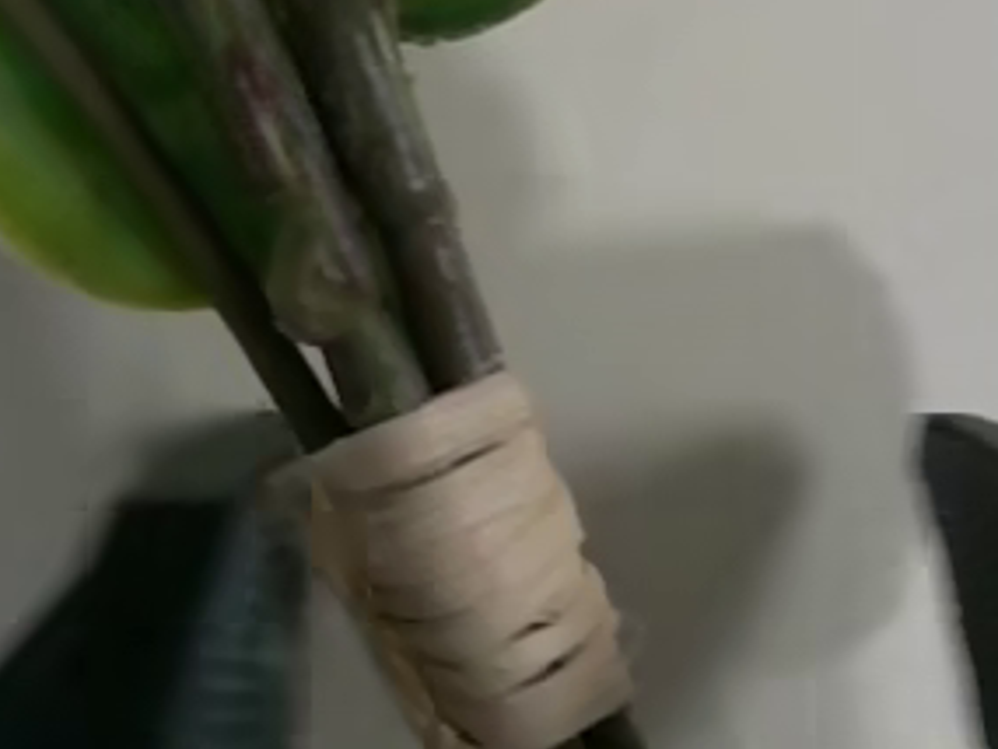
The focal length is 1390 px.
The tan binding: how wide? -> The tan binding: about 1.6 centimetres.
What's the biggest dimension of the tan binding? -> Probably 2.3 centimetres.
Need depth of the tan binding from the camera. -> The tan binding sits about 8.6 centimetres away.
